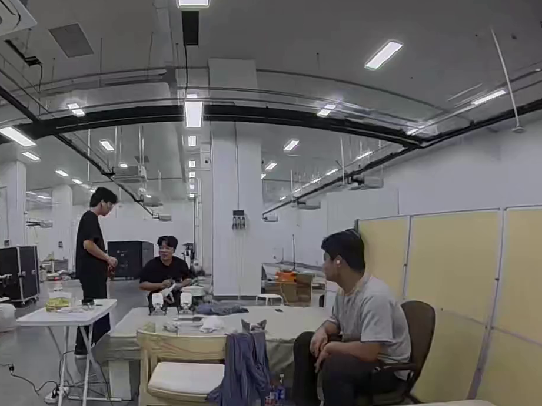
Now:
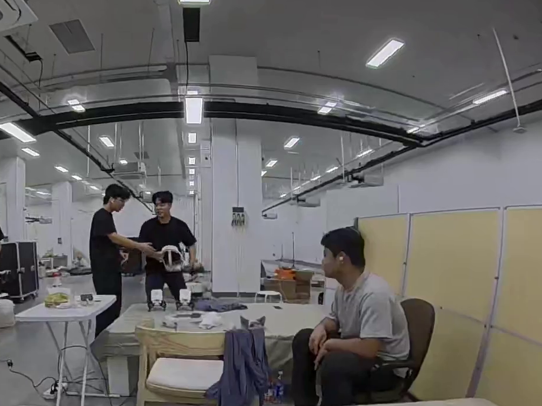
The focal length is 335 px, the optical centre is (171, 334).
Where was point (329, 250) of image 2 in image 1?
[328, 254]
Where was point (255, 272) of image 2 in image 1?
[256, 275]
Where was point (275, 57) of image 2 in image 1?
[274, 60]
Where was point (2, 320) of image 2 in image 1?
[3, 324]
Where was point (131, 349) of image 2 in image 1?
[132, 353]
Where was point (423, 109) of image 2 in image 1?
[422, 110]
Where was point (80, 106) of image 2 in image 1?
[80, 110]
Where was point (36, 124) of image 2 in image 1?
[36, 129]
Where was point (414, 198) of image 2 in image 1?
[414, 200]
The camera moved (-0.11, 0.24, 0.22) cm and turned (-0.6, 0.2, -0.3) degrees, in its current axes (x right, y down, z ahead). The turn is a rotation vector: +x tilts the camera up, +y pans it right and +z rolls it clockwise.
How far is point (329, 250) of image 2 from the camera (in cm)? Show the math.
Match in image 1: (328, 254)
Lens distortion: too large to triangulate
Depth by eye ≈ 149.4 cm
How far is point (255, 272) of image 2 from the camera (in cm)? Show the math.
Match in image 1: (256, 275)
Lens distortion: small
Corrected for the turn = (256, 275) rotated by (0.6, -0.2, 0.3) degrees = (255, 272)
Parallax in x = 255 - 255 = 0 px, too small to triangulate
Depth by eye ≈ 664.3 cm
